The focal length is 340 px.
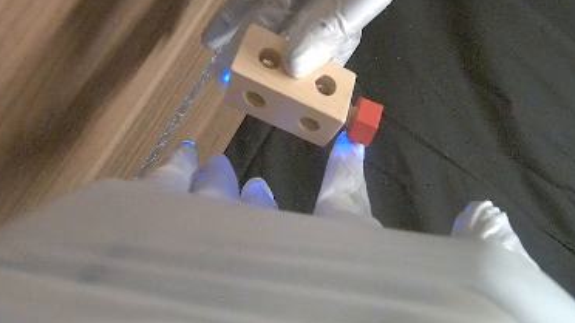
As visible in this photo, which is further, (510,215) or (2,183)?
(510,215)

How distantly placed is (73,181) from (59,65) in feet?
0.333

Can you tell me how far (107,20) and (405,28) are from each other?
0.647m

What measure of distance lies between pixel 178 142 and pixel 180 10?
0.177 m

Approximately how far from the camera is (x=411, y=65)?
2.311 feet

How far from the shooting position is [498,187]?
678 millimetres

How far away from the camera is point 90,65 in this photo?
8.71 inches

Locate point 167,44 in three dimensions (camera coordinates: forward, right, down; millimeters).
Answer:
(287, -98, -91)

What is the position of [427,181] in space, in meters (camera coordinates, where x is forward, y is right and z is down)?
(0.669, 0.279, 0.036)

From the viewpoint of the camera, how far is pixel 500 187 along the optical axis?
0.678 metres

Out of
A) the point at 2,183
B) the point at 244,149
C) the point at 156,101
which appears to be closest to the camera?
the point at 2,183

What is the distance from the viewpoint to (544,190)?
2.243 ft

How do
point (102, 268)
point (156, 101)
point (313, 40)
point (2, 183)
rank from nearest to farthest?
1. point (102, 268)
2. point (313, 40)
3. point (2, 183)
4. point (156, 101)

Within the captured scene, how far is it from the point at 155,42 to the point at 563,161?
809 mm

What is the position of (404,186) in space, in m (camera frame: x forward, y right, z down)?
(0.663, 0.230, 0.044)

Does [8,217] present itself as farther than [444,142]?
No

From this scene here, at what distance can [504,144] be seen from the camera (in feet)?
2.273

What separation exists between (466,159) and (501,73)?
202 millimetres

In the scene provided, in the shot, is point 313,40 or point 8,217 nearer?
point 313,40

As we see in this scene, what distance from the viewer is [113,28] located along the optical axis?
223 mm

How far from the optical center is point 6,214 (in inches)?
8.86

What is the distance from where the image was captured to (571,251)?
2.192 feet

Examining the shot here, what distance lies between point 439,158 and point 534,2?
16.47 inches
